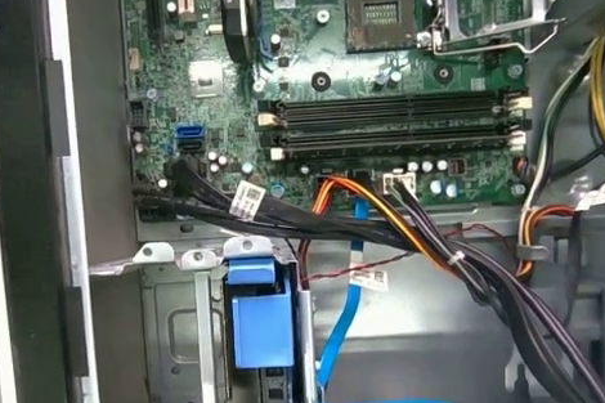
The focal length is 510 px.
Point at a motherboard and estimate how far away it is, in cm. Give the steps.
Pixel: (281, 68)
Edges: (126, 79), (525, 79)
Apparent size = 525 - 126 = 399 px
Actual size ~ 24.6 cm
Distance = focal length * actual size / apparent size = 510 * 24.6 / 399 = 31.4 cm
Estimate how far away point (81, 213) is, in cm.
17.5
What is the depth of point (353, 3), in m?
0.310
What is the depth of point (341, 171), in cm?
31.1
